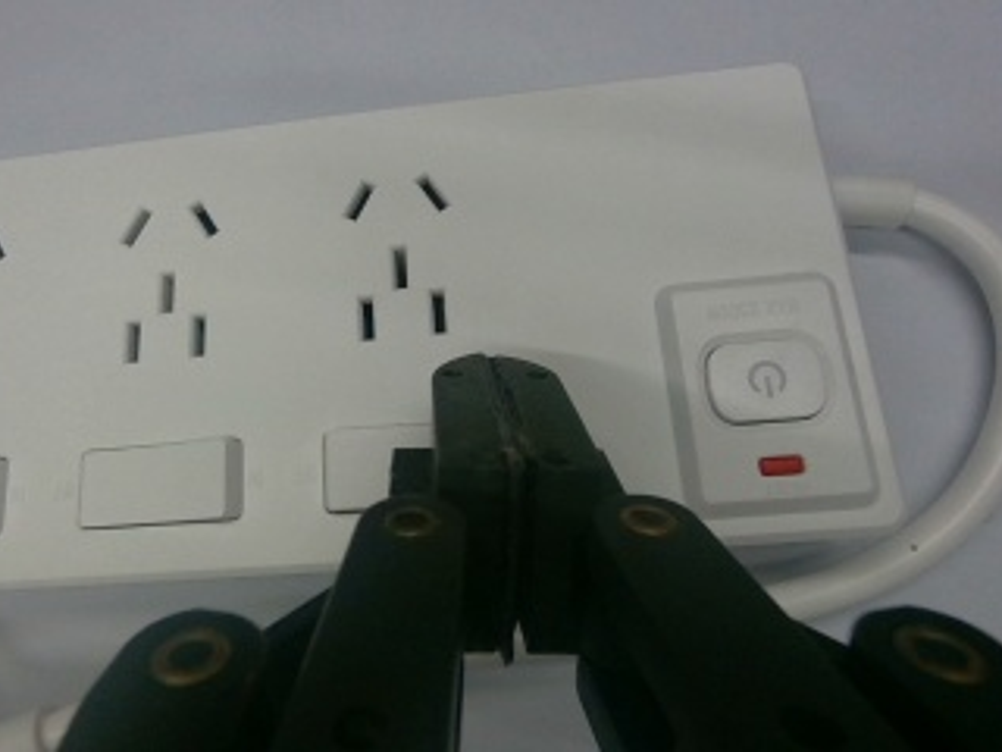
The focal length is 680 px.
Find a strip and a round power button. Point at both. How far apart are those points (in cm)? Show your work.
Strip: pixel (283, 296), depth ~ 12.4 cm
Round power button: pixel (762, 380), depth ~ 10.8 cm
Gap across the image ~ 8.1 cm
Depth gap = 12.4 - 10.8 = 1.6 cm
Straight-line distance = sqrt(gap across the image**2 + depth gap**2) = sqrt(8.1**2 + 1.6**2) = 8.3 cm
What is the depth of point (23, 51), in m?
0.178
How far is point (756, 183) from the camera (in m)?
0.118
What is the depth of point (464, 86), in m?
0.159
